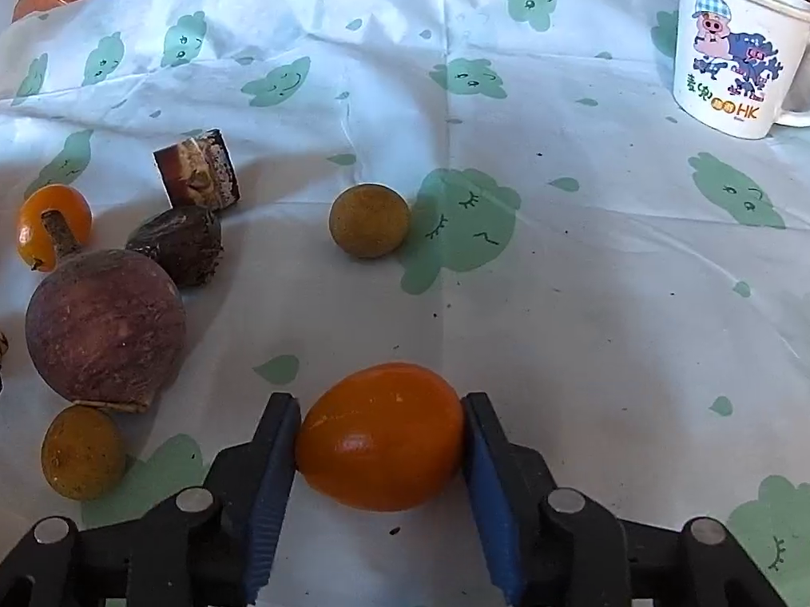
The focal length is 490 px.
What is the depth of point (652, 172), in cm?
20.5
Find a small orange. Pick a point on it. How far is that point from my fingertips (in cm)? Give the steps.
Where the fingertips would meet: pixel (378, 415), depth ≈ 12.9 cm
Small orange: pixel (382, 438), depth ≈ 9.7 cm
Ahead = object depth - fingertip depth = 9.7 - 12.9 = -3.2 cm
Right of the fingertips ≈ 0.0 cm
Down from the fingertips ≈ -0.4 cm
Total distance = √(ahead² + right² + down²) = √((-3.2)² + 0.0² + (-0.4)²) = 3.2 cm
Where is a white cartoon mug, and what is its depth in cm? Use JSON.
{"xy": [741, 46], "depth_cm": 19.3}
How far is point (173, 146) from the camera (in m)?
0.19
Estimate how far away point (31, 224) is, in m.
0.17
